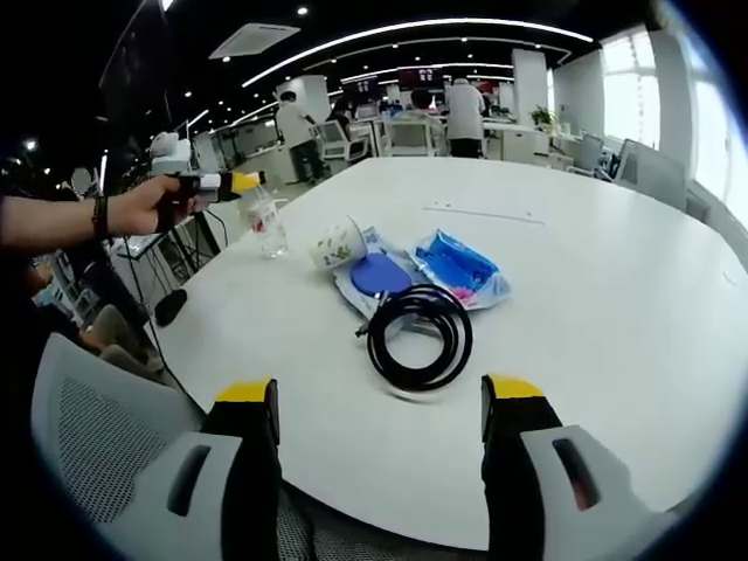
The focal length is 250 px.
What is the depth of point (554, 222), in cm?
44.9
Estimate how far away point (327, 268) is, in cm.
38.0
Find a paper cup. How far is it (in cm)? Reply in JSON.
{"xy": [341, 246], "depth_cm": 36.6}
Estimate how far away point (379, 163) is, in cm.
105.2
